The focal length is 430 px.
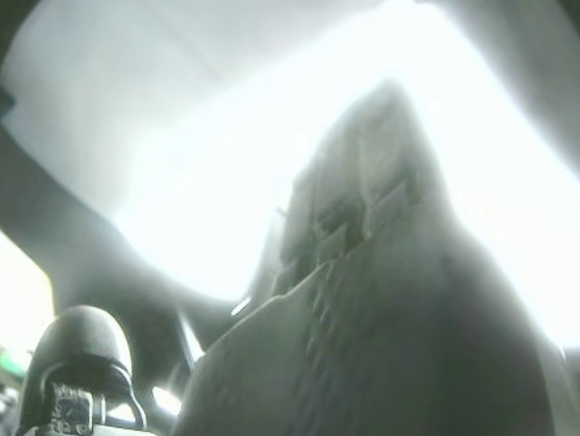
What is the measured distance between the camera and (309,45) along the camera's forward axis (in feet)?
1.110

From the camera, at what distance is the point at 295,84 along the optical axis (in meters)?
0.367

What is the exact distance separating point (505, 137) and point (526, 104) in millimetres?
30

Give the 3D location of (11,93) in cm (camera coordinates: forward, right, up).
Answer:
(51.1, -33.8, 15.0)

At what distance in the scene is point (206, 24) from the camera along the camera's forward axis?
13.99 inches

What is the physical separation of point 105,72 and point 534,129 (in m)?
0.407

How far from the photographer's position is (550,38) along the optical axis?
0.385 meters

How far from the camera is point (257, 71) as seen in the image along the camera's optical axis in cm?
36.9

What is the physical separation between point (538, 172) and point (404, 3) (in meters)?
0.216

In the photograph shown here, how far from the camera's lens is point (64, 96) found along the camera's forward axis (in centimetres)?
47.7

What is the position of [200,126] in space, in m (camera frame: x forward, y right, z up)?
(0.437, -0.092, 0.093)

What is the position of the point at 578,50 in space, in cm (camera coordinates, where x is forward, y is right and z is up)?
(40.7, 27.2, 15.8)

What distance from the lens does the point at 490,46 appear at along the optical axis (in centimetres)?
32.7

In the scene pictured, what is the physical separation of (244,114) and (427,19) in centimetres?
17.9

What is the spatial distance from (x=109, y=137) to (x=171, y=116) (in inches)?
4.10

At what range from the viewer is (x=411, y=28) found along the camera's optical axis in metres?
0.310

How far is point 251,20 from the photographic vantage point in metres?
0.339
